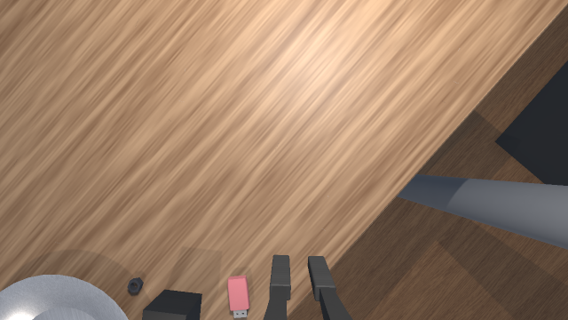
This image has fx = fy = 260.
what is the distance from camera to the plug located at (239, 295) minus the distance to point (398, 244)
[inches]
-29.0in

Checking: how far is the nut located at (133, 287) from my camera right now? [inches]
11.4in

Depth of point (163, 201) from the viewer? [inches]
11.5in

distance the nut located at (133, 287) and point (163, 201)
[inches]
3.9in

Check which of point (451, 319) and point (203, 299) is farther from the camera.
Point (451, 319)

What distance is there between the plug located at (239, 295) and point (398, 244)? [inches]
35.6in

